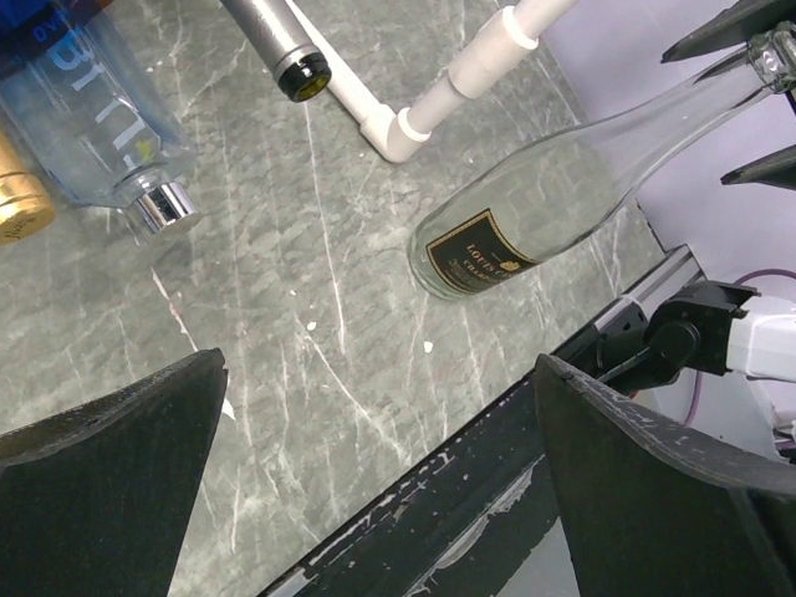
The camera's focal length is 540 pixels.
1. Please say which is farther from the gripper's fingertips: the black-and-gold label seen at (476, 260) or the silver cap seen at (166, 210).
the black-and-gold label
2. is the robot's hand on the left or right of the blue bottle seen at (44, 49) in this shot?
right
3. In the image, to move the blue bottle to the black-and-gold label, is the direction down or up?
down
